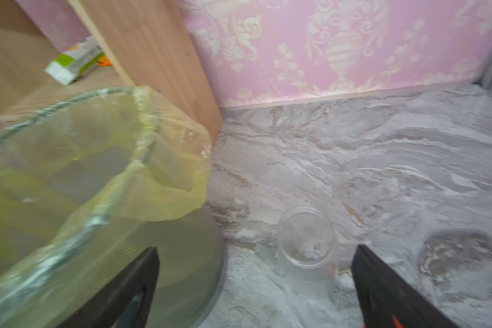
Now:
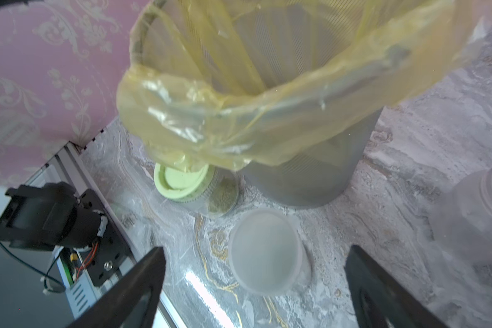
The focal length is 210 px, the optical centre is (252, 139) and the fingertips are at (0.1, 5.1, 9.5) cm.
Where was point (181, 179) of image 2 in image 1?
out of view
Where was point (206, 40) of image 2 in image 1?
[3, 213]
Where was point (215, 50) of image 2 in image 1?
[23, 219]
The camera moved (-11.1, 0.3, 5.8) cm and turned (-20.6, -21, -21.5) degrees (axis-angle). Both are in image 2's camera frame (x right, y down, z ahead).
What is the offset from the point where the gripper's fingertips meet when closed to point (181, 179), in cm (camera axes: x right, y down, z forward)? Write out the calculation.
In image 1: out of view, so can't triangulate
Depth ≈ 26.5 cm
Right of the camera ≈ -9.0 cm
Down from the camera ≈ 4.7 cm
From the fingertips = (right, down, depth) − fingertips = (-9.0, 4.7, 26.5) − (0.1, 5.1, 9.5) = (-9.1, -0.4, 17.0) cm
Is that point where the fingertips would close? no
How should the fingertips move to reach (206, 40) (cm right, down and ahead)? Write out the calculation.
In image 1: (3, 213)
Lens distortion: small
Without the rotation = (3, 213) rotated by (20.6, 21, 21.5) degrees = (139, 68)
Disparity in x = 139 − 206 = -67 px
Pixels from centre = 139 − 252 = -113 px
Depth = (focal length × move right − pixels from centre × move ahead) ÷ disparity = (210 × (-11.1) − (-113) × 5.8) ÷ (-67) = (-2331 − (-655.4)) ÷ (-67) = -1675.6 ÷ (-67) = 25.0 cm
Right of the camera ≈ -5.5 cm
Down from the camera ≈ -11.1 cm
From the fingertips = (right, down, depth) − fingertips = (-5.5, -11.1, 25.0) − (0.1, 5.1, 9.5) = (-5.6, -16.2, 15.5) cm
Is that point where the fingertips would close? no
